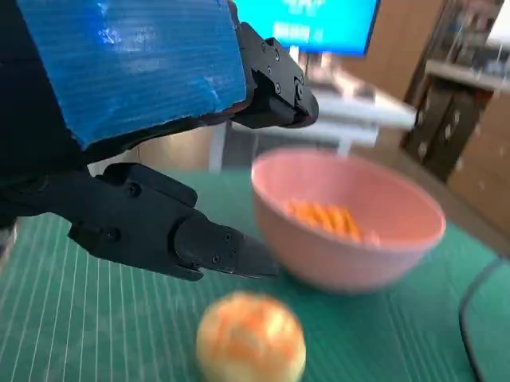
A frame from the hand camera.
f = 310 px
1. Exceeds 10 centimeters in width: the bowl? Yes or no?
yes
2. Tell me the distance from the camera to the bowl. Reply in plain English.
24.5 centimeters, roughly.
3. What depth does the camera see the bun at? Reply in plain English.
About 19.5 centimeters from the camera.
